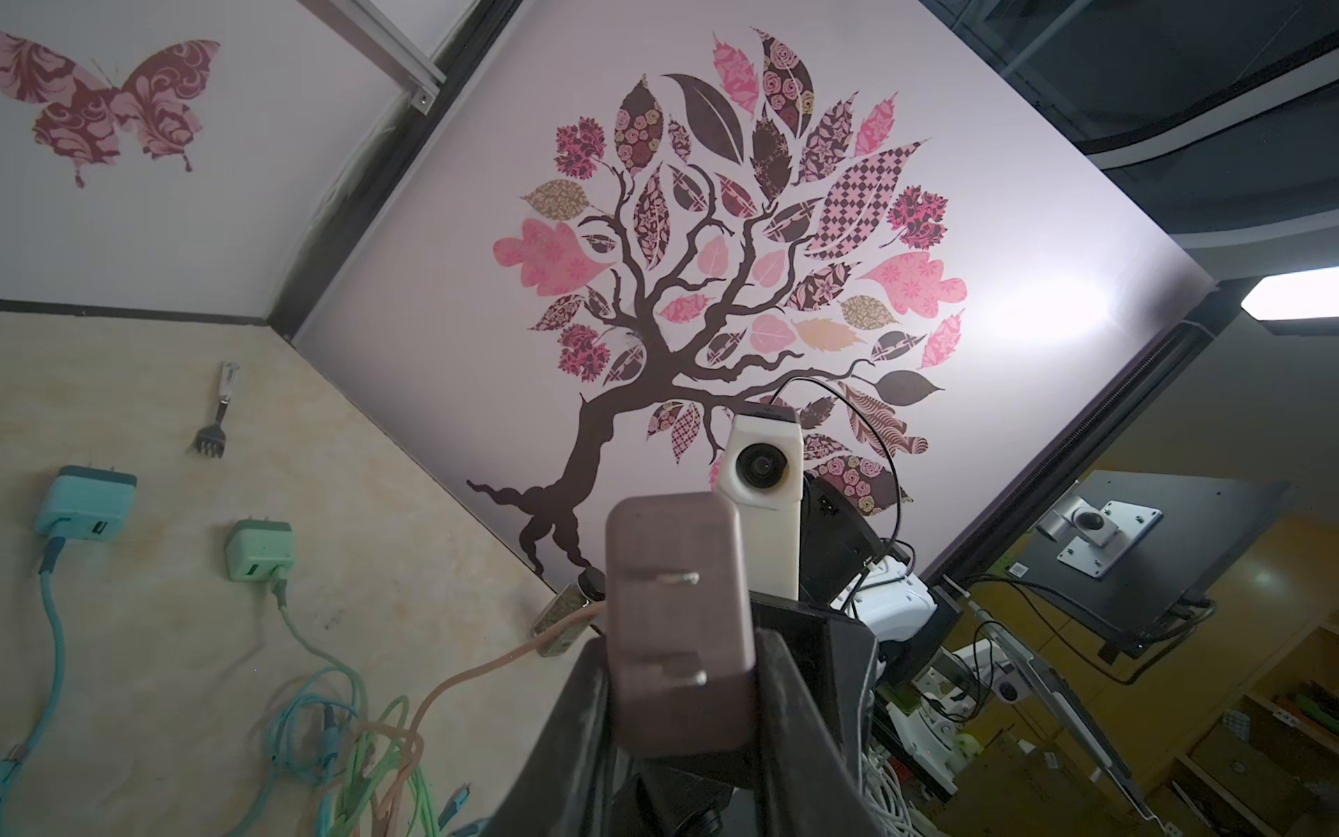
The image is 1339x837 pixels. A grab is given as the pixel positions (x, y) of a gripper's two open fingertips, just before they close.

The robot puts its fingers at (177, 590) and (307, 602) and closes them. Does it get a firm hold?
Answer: No

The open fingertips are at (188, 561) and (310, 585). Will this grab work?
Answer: No

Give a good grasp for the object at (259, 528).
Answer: [[213, 548], [299, 555]]

